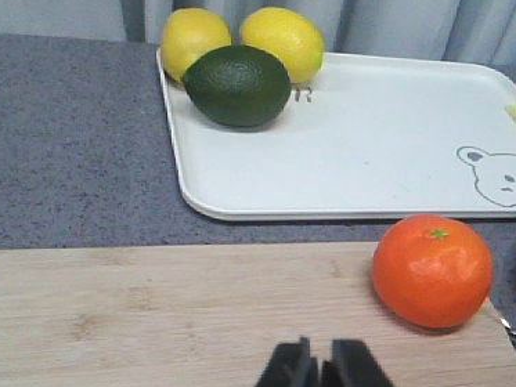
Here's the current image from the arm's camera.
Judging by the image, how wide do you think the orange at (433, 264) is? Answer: Best guess: 2.7 inches.
